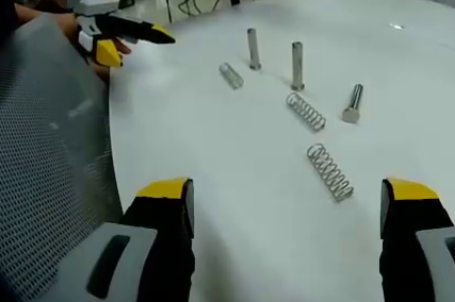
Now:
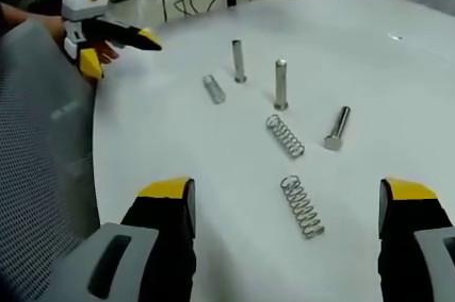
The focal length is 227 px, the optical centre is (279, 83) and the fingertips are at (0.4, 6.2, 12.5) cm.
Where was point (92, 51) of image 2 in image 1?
[109, 42]
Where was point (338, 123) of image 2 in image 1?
[353, 98]
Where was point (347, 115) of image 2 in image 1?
[361, 91]
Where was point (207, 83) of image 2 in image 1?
[223, 71]
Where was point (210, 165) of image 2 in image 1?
[232, 149]
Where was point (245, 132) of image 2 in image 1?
[264, 113]
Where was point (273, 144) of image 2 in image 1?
[294, 119]
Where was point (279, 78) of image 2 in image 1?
[296, 60]
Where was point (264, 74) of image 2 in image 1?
[276, 63]
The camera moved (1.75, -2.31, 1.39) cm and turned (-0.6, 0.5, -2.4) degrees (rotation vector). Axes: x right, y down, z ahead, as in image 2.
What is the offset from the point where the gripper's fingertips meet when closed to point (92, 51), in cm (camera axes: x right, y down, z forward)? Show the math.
Same point in image 1: (109, 42)
Lens distortion: too large to triangulate
Depth ≈ 20.4 cm
Right of the camera ≈ -23.0 cm
Down from the camera ≈ -3.9 cm
From the fingertips = (right, down, depth) - fingertips = (-23.0, -3.9, 20.4) - (0.4, 6.2, 12.5) = (-23.4, -10.1, 7.9) cm
Would closing now pinch that exact spot? no
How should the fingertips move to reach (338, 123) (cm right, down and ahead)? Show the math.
Same point in image 1: (353, 98)
Lens distortion: small
Without the rotation = (353, 98) rotated by (0.6, -0.5, 2.4) degrees = (350, 99)
Shift in y = 99 - 123 = -24 px
Pixels from centre = 99 - 83 = 16 px
Depth = (focal length * move down - pixels from centre * move ahead) / shift = (227 * (-2.31) - 16 * 1.39) / (-24) = (-524.37 - 22.24) / (-24) = -546.61 / (-24) = 22.8 cm
Right of the camera ≈ 6.1 cm
Down from the camera ≈ 4.1 cm
From the fingertips = (right, down, depth) - fingertips = (6.1, 4.1, 22.8) - (0.4, 6.2, 12.5) = (5.7, -2.1, 10.3) cm
Would closing now pinch that exact spot? no
